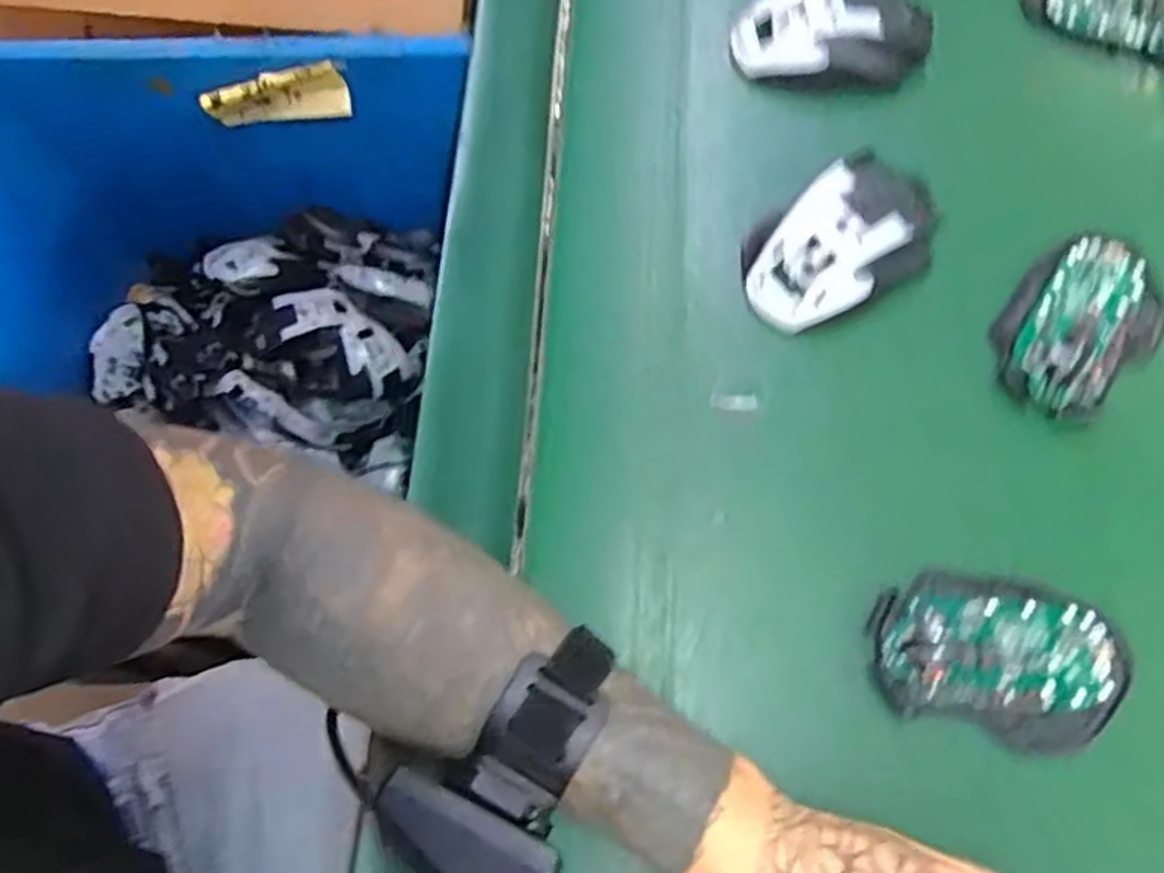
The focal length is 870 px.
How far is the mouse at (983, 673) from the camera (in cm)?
38.5
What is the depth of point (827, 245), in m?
0.43
